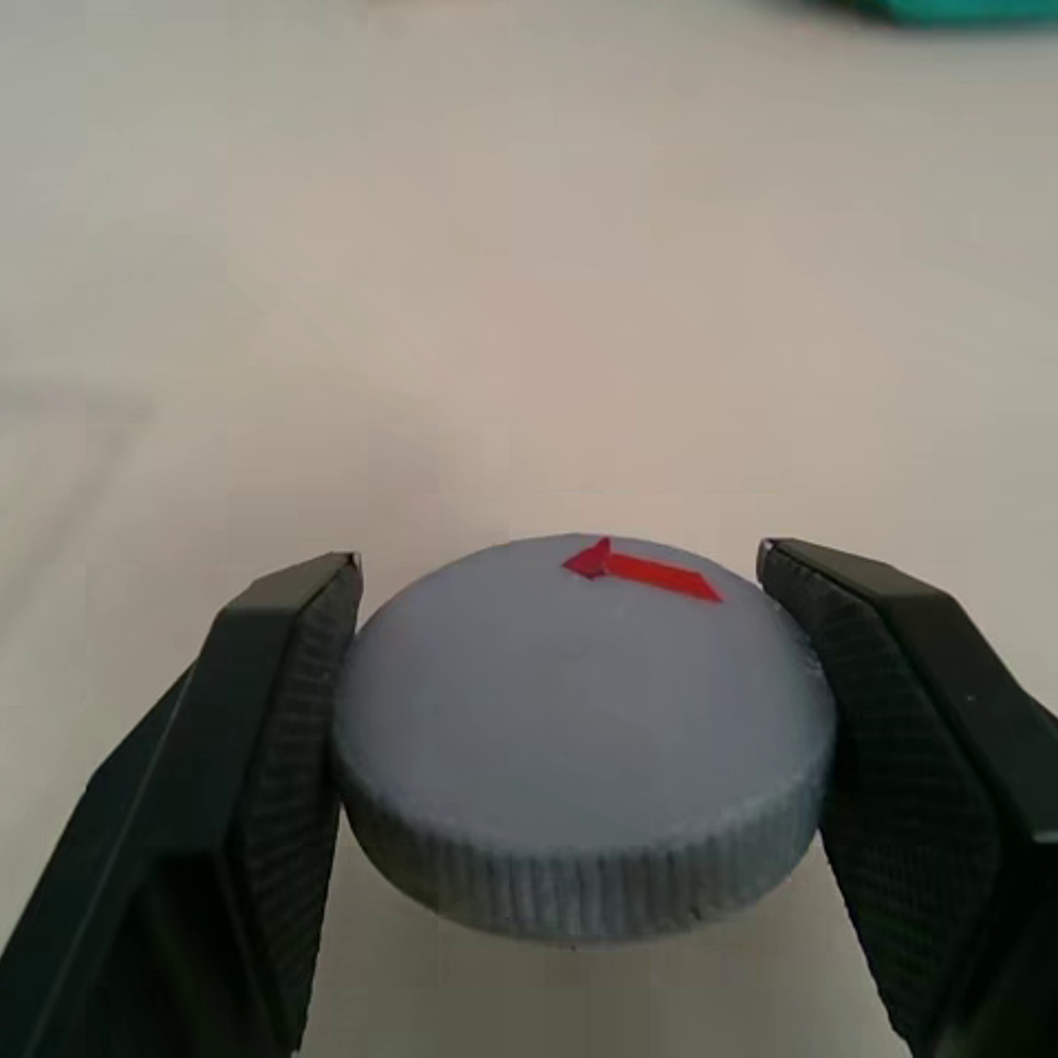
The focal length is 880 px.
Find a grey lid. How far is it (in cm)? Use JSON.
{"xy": [589, 726], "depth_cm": 7.4}
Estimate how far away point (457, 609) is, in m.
0.089
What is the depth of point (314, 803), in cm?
7.3
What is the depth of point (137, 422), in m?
0.188
